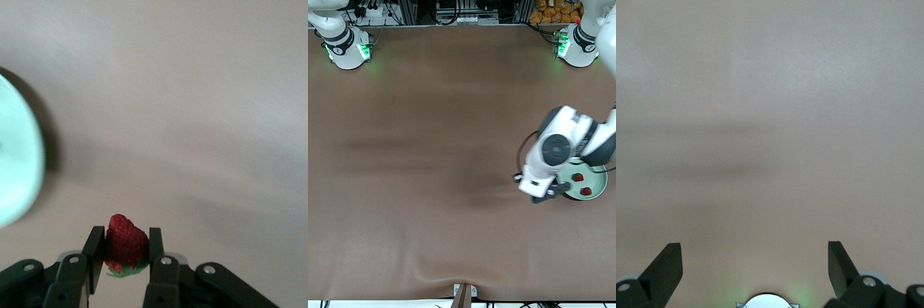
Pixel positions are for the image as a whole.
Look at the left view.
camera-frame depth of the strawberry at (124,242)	15 centimetres
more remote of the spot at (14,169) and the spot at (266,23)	the spot at (14,169)
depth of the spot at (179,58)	25 centimetres
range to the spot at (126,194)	29 centimetres
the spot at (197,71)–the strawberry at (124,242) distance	18 centimetres
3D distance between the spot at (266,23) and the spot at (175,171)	17 centimetres
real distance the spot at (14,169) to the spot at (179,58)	22 centimetres
